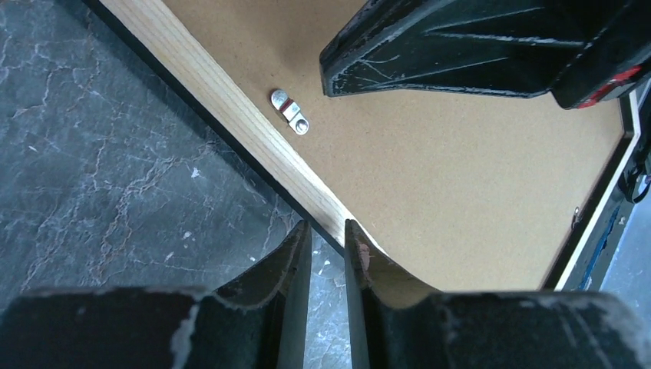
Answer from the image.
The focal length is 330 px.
Which sits closer to the camera, pixel 338,66 or pixel 570,326, in this frame?
Answer: pixel 570,326
Range to pixel 101,171 in inches? Roughly is fine.
Answer: around 5 inches
Depth of pixel 340,214 from the viewer in inches? Roughly is fine.
Answer: around 6 inches
